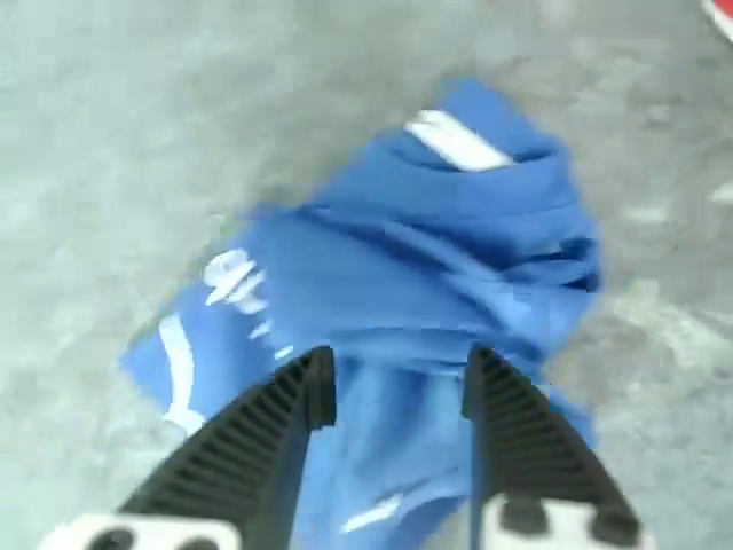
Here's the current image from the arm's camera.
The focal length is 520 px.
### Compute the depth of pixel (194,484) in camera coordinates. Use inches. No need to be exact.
3in.

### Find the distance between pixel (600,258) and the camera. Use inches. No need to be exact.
8in.

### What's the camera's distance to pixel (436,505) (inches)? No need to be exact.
8in.

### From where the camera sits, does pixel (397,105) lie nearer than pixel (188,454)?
No.

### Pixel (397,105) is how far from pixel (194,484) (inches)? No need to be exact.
7in.

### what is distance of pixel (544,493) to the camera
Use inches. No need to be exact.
3in.

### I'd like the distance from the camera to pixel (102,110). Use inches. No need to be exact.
8in.

